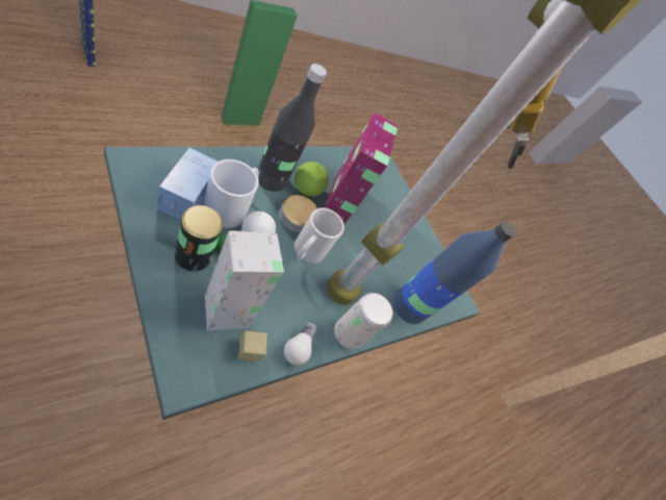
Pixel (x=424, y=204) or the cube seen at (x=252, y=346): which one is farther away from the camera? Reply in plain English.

The more distant is the cube seen at (x=252, y=346).

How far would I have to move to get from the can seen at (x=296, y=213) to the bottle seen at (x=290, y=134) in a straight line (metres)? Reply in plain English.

I get 0.168 m.

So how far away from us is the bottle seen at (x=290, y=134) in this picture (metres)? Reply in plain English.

Depth: 0.822 m.

